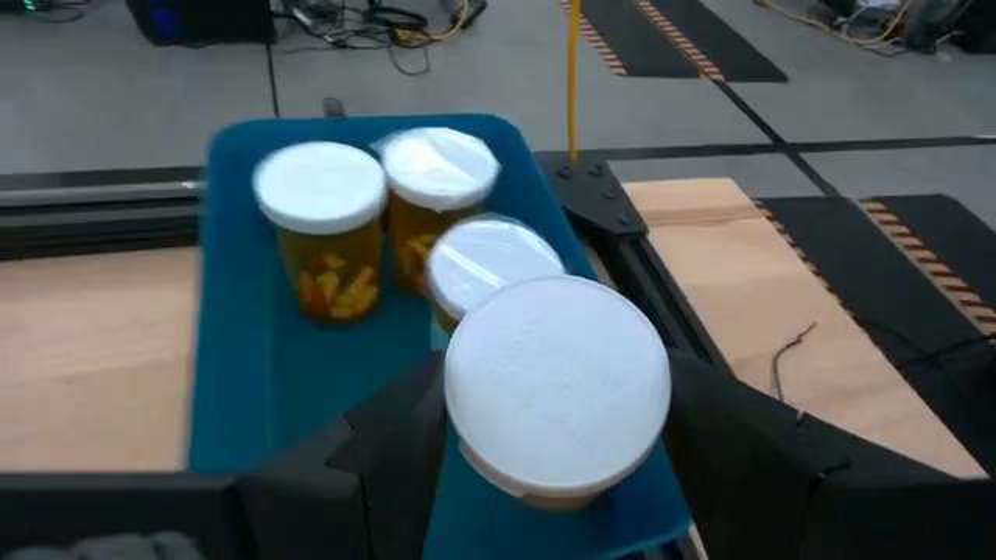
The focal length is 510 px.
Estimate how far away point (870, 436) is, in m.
0.228
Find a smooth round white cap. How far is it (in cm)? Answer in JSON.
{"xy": [319, 184], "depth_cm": 17.6}
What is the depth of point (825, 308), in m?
0.279
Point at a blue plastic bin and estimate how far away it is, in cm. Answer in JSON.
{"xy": [288, 371], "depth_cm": 19.8}
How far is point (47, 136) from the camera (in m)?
1.459
